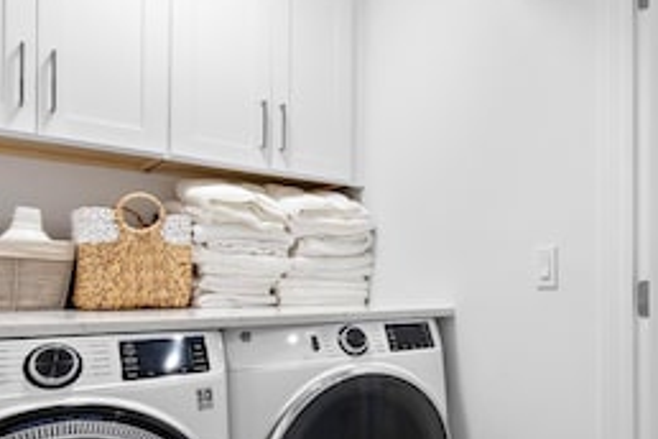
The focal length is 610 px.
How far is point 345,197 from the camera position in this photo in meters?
2.26

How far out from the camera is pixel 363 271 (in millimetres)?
2204

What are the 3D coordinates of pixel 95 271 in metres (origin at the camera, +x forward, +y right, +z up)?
(1.82, -0.60, -0.16)

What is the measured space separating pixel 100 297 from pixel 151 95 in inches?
24.0

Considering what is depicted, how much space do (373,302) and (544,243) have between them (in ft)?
2.66

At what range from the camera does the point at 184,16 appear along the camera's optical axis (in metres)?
2.06

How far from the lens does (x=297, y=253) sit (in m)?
2.10

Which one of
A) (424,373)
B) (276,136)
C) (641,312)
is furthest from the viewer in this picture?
(276,136)

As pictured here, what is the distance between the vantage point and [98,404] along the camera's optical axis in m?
1.25

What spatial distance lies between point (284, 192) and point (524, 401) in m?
1.10

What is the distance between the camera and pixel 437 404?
172cm

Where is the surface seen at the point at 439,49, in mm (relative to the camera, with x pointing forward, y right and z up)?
(2013, 381, 536)

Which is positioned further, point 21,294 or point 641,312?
point 21,294

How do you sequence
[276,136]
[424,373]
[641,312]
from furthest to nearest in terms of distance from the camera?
[276,136], [424,373], [641,312]

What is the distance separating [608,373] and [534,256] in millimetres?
383

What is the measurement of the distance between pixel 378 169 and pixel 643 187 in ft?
3.55

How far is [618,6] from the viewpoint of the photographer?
137 cm

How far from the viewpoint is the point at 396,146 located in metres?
2.17

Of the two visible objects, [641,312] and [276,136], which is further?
[276,136]

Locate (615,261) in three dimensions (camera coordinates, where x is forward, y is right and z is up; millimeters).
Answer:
(1323, 674, -99)

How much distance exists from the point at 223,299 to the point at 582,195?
3.64 ft

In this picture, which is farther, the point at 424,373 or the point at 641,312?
the point at 424,373

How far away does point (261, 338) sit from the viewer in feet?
5.02
